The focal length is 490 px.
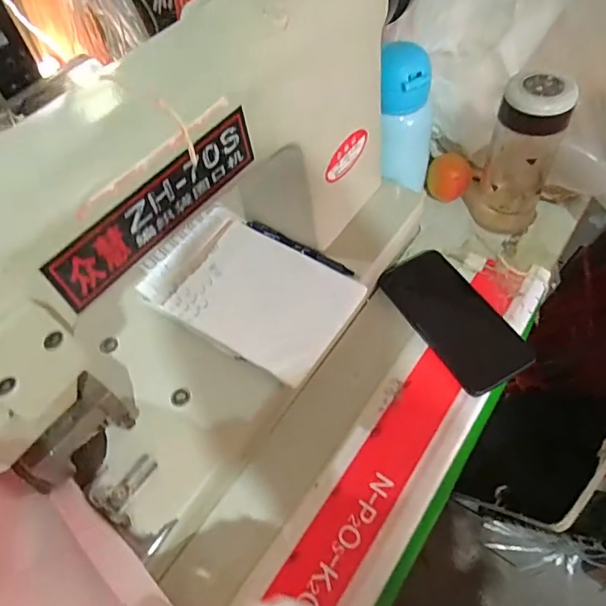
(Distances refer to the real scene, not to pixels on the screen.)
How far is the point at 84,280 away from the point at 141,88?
4.86 inches

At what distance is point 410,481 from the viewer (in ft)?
1.42

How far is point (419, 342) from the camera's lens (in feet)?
1.66

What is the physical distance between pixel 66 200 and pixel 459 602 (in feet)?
3.29

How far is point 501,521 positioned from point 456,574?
0.14 meters

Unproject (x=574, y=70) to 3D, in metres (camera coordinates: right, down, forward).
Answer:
(0.338, -0.288, 0.614)

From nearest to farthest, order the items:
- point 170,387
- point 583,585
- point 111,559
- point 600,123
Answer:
point 111,559 → point 170,387 → point 600,123 → point 583,585

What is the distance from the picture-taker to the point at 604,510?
0.73 m

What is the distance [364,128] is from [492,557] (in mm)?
889

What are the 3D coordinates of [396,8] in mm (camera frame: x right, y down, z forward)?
(85, -266, 446)

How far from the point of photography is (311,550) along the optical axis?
410 millimetres

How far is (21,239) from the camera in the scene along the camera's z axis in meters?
0.25

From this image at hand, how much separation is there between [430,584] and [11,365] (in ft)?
3.04

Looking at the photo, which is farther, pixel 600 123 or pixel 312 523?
pixel 600 123

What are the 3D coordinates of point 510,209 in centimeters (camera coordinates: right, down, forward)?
(23.0, -10.3, 54.8)

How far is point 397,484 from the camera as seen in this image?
0.43 meters

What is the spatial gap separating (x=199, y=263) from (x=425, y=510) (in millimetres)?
320

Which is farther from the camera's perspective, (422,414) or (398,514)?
(422,414)

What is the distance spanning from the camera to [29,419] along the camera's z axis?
0.953 ft

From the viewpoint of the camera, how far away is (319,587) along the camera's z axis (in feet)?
1.29

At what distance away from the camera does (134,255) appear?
31.4cm

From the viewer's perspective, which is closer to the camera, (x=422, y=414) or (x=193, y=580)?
(x=193, y=580)

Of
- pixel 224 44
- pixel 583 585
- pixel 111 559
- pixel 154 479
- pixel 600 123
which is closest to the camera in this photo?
pixel 224 44
